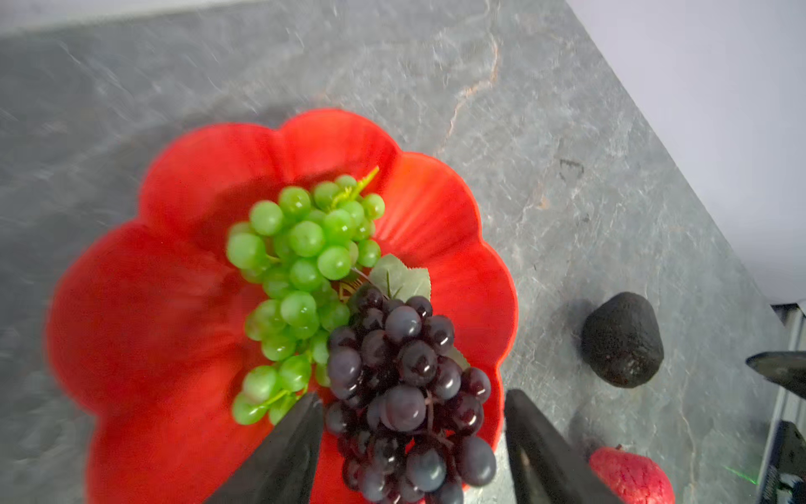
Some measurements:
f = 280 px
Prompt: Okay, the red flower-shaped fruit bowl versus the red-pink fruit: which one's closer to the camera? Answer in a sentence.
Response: Of the two, the red flower-shaped fruit bowl and the red-pink fruit, the one nearest the camera is the red flower-shaped fruit bowl.

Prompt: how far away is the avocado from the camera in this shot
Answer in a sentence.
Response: The picture puts the avocado at a depth of 24.7 cm.

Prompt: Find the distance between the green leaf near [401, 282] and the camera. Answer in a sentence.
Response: Looking through the camera, the green leaf near [401, 282] is about 18.8 cm away.

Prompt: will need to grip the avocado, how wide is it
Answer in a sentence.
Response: The physical width of the avocado comes out to 7.3 cm.

